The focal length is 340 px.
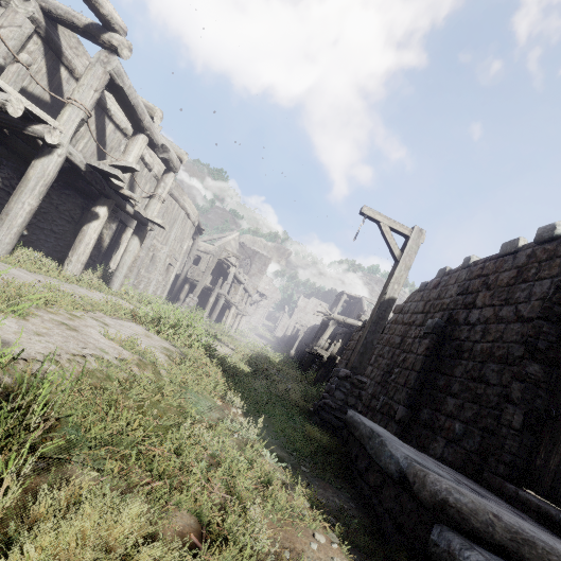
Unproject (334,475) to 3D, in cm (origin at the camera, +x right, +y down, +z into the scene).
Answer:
(66, 244, 436)

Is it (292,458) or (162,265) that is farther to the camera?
(162,265)

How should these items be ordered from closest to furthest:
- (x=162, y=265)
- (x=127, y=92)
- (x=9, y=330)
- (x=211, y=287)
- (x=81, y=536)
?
(x=81, y=536) → (x=9, y=330) → (x=127, y=92) → (x=162, y=265) → (x=211, y=287)

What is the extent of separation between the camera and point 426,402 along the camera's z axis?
7989 mm

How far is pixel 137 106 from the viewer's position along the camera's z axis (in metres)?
8.18

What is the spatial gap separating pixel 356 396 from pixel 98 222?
7452mm

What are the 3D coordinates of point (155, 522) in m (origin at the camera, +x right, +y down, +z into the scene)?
(-0.64, 1.23, 1.72)

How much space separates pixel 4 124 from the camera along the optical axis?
587 cm

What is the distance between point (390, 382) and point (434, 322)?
2128 millimetres

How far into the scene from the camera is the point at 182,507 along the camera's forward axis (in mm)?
2136

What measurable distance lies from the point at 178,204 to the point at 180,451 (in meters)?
16.7

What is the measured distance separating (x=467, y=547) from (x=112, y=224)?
44.3ft

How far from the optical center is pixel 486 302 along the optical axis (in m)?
7.76

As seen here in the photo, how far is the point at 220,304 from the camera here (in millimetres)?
26646

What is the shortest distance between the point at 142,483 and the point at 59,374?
105cm

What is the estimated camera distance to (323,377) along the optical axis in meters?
16.3

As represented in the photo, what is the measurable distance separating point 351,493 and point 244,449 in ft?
4.81

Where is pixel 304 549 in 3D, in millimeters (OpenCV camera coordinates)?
(162, 1886, 2441)

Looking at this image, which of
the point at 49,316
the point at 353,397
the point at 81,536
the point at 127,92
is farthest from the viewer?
the point at 127,92

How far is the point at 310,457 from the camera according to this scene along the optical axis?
451cm

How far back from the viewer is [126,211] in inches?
374

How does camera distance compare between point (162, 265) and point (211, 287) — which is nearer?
point (162, 265)

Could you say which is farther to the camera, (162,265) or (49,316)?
(162,265)
